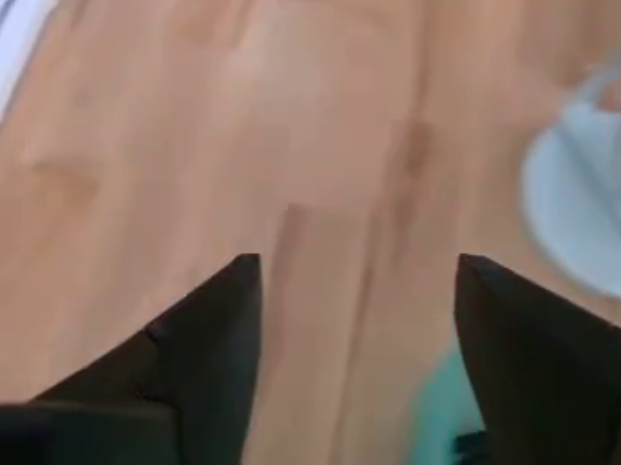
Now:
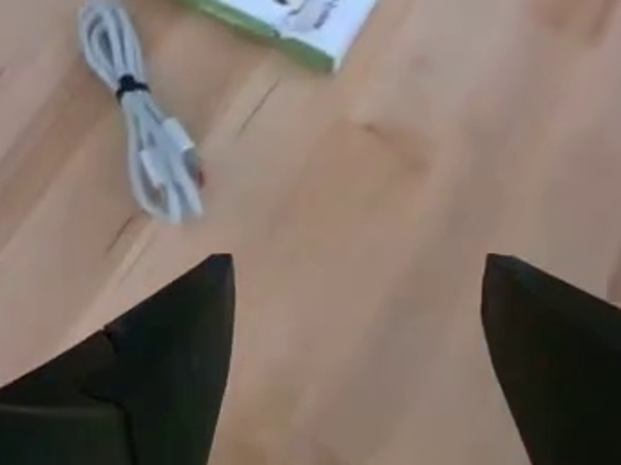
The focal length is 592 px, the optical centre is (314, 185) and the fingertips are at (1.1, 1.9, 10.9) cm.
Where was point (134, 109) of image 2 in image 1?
out of view
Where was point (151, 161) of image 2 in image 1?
out of view
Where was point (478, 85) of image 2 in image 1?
[137, 106]
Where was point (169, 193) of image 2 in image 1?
out of view
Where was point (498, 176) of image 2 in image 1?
[166, 180]
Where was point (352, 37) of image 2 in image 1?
[9, 89]
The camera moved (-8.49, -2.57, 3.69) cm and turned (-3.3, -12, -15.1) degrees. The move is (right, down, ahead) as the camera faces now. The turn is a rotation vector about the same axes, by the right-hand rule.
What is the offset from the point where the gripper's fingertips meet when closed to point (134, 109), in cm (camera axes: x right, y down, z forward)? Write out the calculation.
Match in image 1: out of view, so can't triangulate
Depth by eye ≈ 23.9 cm
Right of the camera = (x - centre x) · depth / focal length = (134 - 314) · 23.9 / 592 = -7.3 cm
Down from the camera = (y - centre y) · depth / focal length = (109 - 185) · 23.9 / 592 = -3.1 cm
Offset = (right, down, depth) - fingertips = (-7.3, -3.1, 23.9) - (1.1, 1.9, 10.9) = (-8.4, -5.0, 13.0) cm
Between the fingers? no
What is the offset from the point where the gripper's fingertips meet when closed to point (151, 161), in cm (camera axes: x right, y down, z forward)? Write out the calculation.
Match in image 1: out of view, so can't triangulate
Depth by eye ≈ 23.0 cm
Right of the camera = (x - centre x) · depth / focal length = (151 - 314) · 23.0 / 592 = -6.3 cm
Down from the camera = (y - centre y) · depth / focal length = (161 - 185) · 23.0 / 592 = -0.9 cm
Offset = (right, down, depth) - fingertips = (-6.3, -0.9, 23.0) - (1.1, 1.9, 10.9) = (-7.4, -2.8, 12.1) cm
Between the fingers? no
